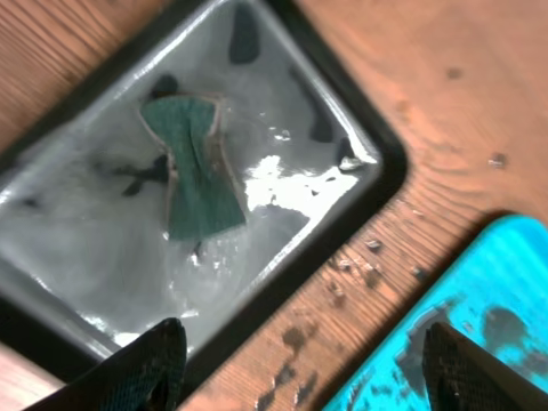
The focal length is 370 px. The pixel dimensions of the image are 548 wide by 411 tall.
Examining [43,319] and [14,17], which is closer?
[14,17]

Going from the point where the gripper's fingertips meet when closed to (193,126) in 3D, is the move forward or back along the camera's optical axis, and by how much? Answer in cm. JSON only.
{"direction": "forward", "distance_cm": 13.8}

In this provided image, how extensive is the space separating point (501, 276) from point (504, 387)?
1.087 ft

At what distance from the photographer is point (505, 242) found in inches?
12.90

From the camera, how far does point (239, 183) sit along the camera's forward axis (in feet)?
0.88

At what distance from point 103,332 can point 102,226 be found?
0.08m

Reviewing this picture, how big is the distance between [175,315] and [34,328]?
0.09 metres

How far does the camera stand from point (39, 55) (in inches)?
9.38

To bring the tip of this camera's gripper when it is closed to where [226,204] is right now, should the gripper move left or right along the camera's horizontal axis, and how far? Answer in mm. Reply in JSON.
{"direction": "left", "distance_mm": 37}

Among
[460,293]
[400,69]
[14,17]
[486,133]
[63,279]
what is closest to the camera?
[14,17]

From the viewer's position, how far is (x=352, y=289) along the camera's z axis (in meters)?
0.31

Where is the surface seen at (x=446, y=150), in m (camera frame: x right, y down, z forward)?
(0.146, -0.047, 0.302)

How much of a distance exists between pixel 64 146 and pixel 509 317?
0.41 metres

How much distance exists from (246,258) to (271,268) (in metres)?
0.02

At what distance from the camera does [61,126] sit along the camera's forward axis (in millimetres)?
240

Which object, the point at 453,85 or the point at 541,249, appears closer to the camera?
the point at 453,85

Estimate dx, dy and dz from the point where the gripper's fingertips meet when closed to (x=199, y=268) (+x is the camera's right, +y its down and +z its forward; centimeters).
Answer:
(-6.1, 1.2, 18.2)

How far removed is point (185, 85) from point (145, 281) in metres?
0.14

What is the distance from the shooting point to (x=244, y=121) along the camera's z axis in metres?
0.26

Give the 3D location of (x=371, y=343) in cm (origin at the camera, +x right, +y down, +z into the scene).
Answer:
(8.8, 12.3, 32.5)

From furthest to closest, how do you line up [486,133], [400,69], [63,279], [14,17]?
[486,133] > [400,69] > [63,279] > [14,17]

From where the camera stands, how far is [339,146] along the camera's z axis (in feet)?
0.91

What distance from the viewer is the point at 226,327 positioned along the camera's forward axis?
0.946ft

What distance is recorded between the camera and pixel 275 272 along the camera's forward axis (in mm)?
288

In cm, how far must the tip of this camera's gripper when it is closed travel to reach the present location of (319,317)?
22.6

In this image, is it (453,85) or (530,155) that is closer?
(453,85)

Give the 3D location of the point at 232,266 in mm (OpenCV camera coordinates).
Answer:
(-31, 46, 281)
